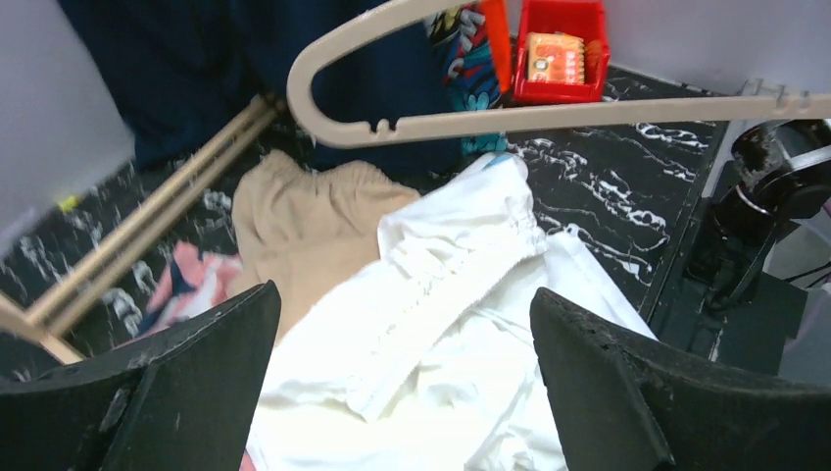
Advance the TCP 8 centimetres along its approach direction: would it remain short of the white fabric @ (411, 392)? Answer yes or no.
No.
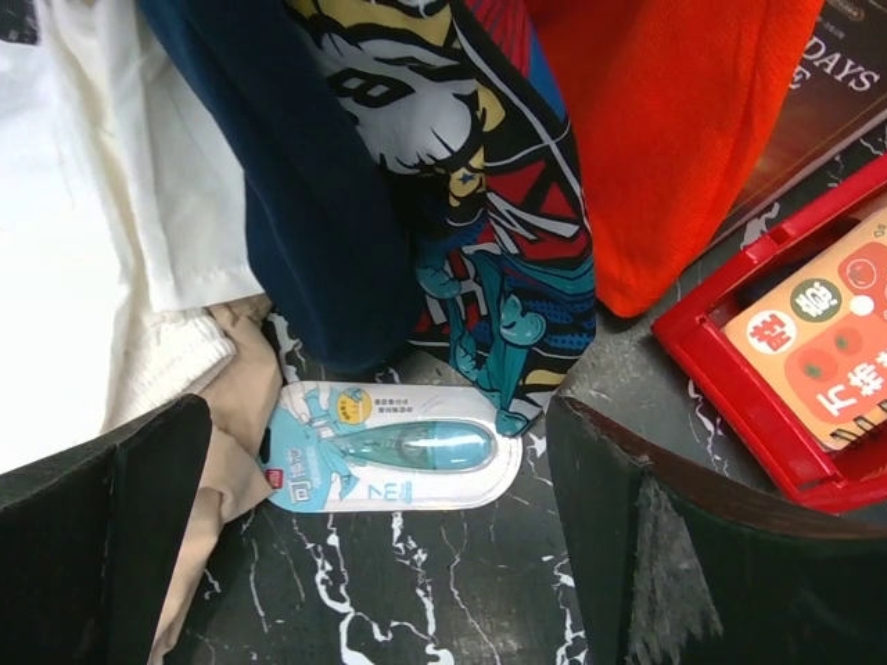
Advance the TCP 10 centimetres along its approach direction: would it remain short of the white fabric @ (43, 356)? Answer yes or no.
Yes.
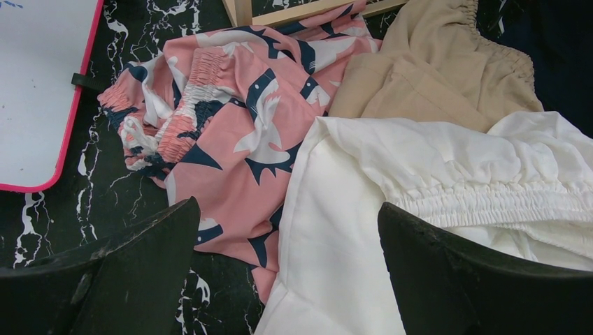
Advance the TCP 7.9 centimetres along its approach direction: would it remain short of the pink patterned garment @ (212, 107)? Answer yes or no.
Yes.
